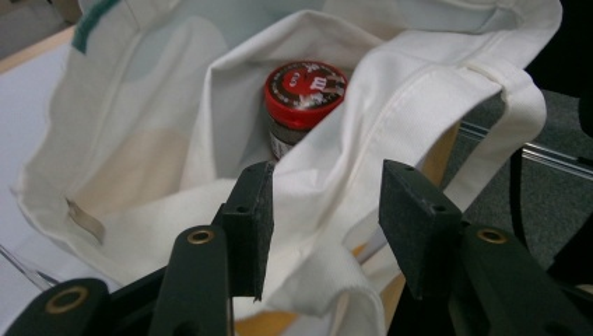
The camera depth at the tote bag at 392,119 is 16 cm.
In camera coordinates, the surface at 547,158 has a depth of 116 cm.
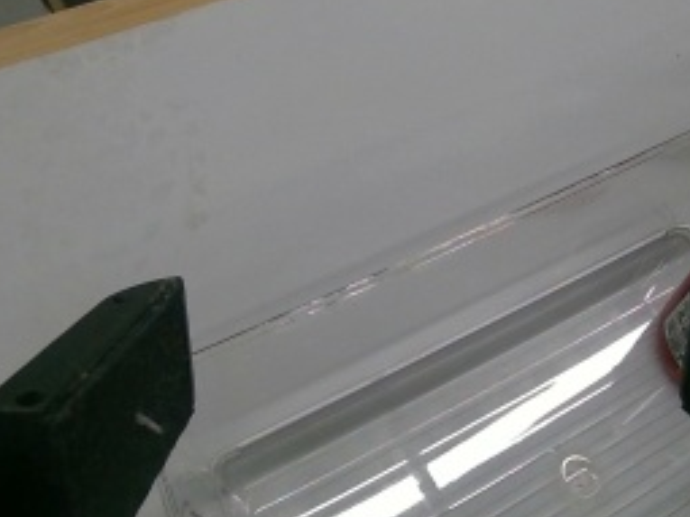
The camera depth at the surface at 512,82 is 36 cm.
In camera coordinates, the surface at 23,188 has a depth of 33 cm.
